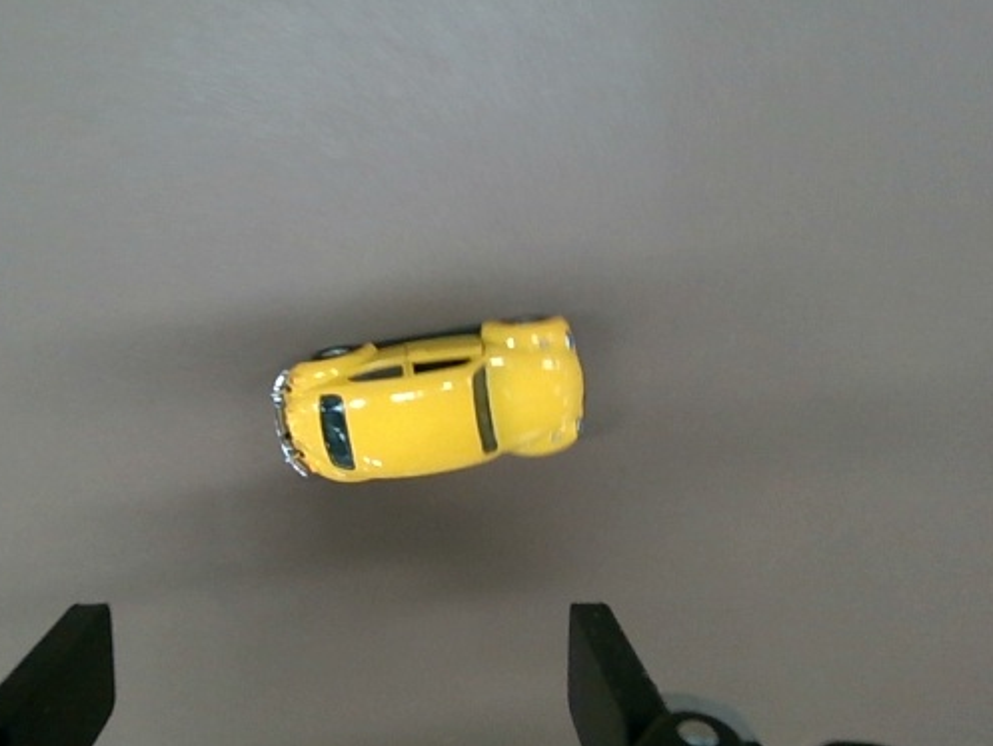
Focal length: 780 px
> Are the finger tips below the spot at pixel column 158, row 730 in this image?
No.
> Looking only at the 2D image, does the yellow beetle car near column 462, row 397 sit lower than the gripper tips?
No.
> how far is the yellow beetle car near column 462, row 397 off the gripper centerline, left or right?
Right 3.3 centimeters.
